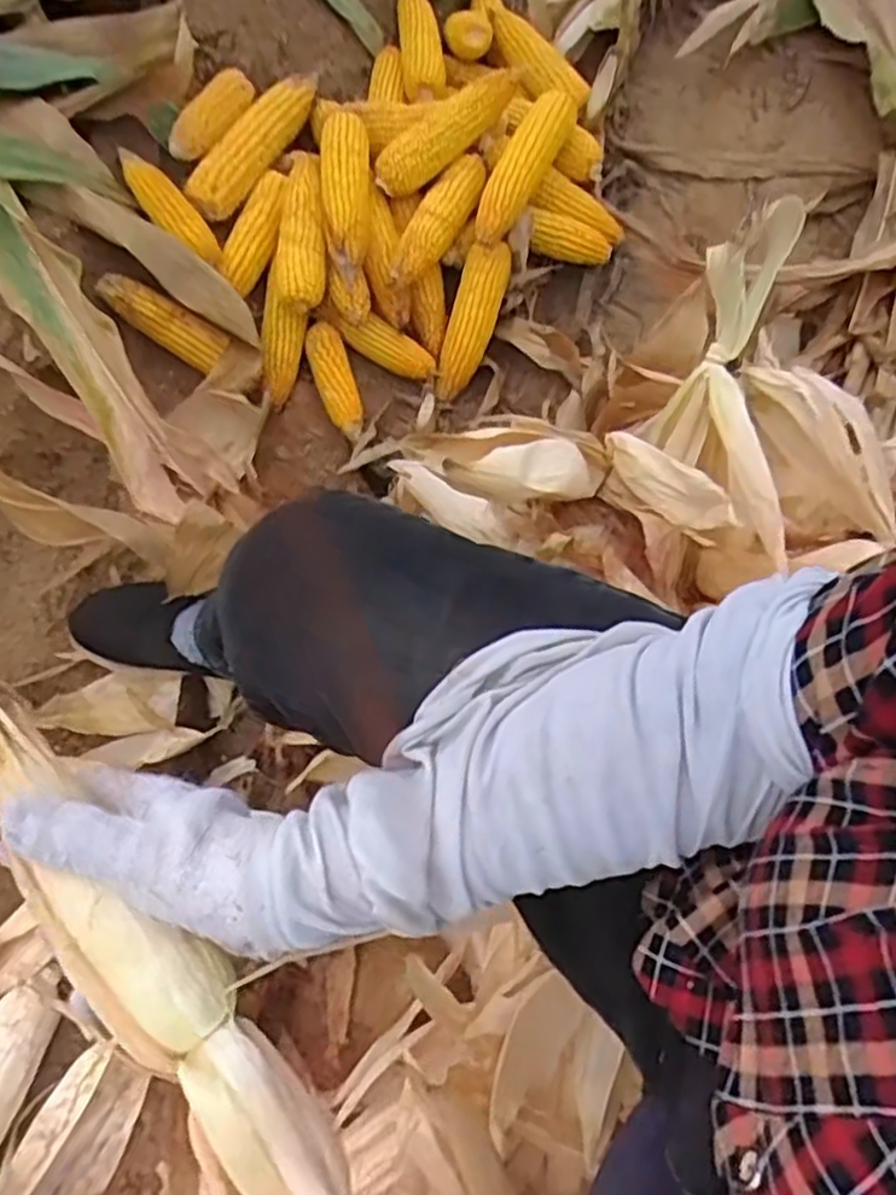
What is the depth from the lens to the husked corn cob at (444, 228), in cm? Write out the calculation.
Edges: (477, 154), (399, 283)
Physical size across the view ≈ 17.7 cm
Size in pixels = √((477 - 399)² + (283 - 154)²) = 151 px
Focal length ≈ 830 px
Distance = focal length × physical size / size in pixels = 830 × 17.7 / 151 = 97.3 cm
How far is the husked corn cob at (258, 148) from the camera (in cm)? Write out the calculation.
Edges: (314, 76), (201, 213)
Physical size across the view ≈ 21.2 cm
Size in pixels = √((314 - 201)² + (213 - 76)²) = 178 px
Distance = focal length × physical size / size in pixels = 830 × 21.2 / 178 = 98.9 cm
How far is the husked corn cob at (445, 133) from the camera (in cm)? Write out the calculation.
Edges: (380, 187), (512, 74)
Physical size across the view ≈ 19.9 cm
Size in pixels = √((512 - 380)² + (187 - 74)²) = 174 px
Distance = focal length × physical size / size in pixels = 830 × 19.9 / 174 = 94.9 cm
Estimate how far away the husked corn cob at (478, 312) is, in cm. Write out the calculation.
Edges: (496, 243), (452, 400)
Physical size across the view ≈ 19.7 cm
Size in pixels = √((496 - 452)² + (400 - 243)²) = 163 px
Distance = focal length × physical size / size in pixels = 830 × 19.7 / 163 = 100.3 cm
